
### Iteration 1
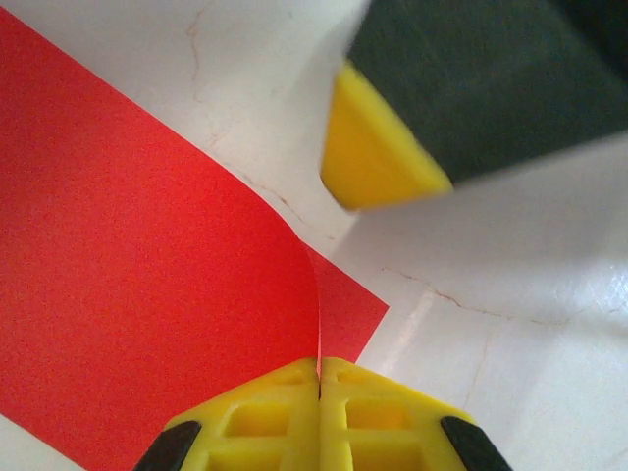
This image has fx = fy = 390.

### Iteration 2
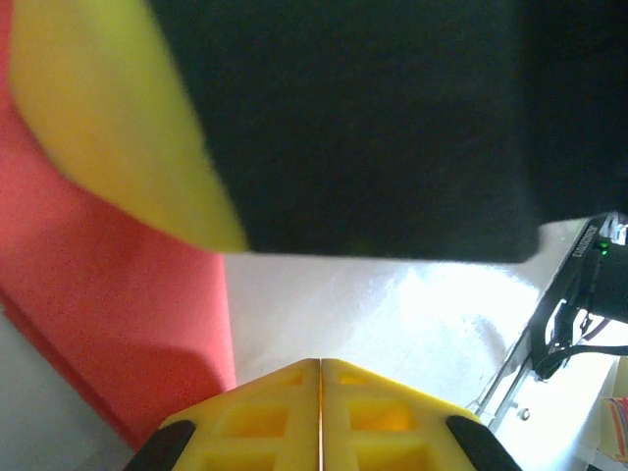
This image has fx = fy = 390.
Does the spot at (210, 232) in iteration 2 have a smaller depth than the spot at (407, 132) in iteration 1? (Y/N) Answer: Y
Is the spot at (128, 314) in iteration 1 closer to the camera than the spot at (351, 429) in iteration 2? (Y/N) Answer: N
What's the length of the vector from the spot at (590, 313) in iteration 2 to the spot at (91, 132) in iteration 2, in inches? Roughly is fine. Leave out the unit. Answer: 15
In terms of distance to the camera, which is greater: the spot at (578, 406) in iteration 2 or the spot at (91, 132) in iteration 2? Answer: spot at (578, 406) in iteration 2
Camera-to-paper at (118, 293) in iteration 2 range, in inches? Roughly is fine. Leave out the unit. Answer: 3
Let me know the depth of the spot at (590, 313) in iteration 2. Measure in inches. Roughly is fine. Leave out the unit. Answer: 12
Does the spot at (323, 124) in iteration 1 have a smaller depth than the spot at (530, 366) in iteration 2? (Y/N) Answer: Y
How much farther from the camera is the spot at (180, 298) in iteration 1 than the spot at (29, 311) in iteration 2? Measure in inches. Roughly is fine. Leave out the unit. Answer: 3
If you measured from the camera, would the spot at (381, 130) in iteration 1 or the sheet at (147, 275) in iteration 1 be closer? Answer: spot at (381, 130) in iteration 1
